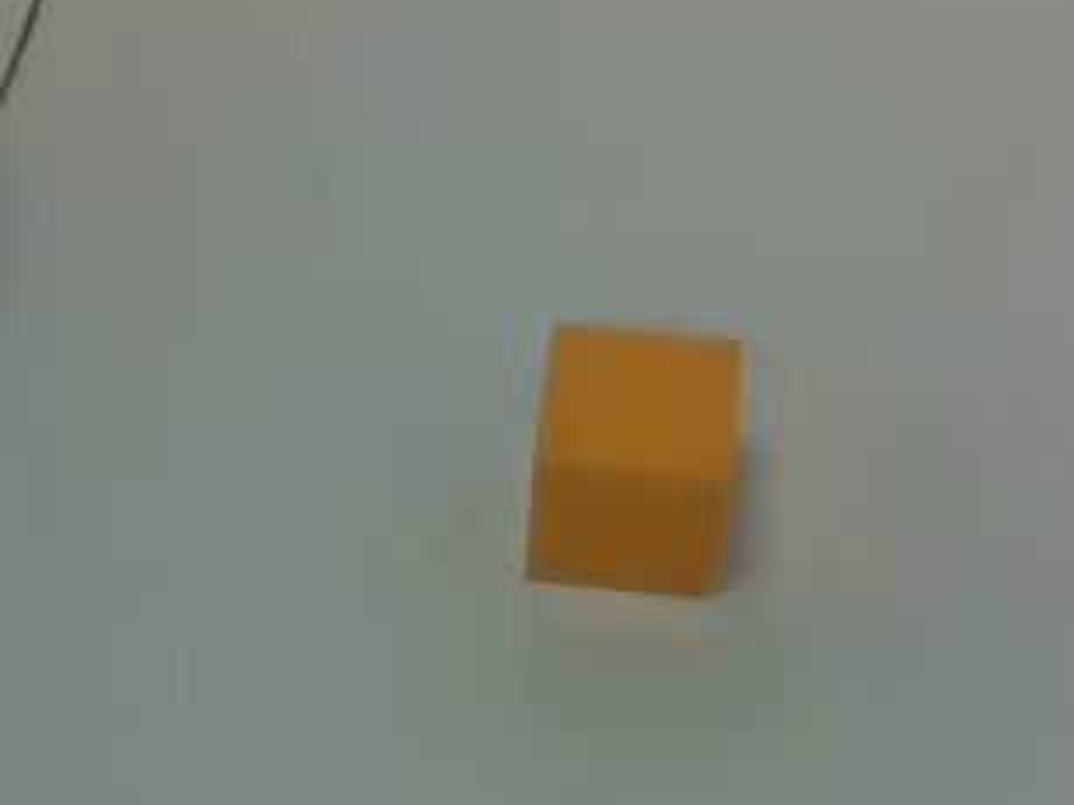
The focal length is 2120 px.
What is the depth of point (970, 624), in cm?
46.6
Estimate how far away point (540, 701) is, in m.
0.453
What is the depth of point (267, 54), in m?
0.596
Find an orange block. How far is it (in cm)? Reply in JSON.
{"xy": [641, 404], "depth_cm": 44.7}
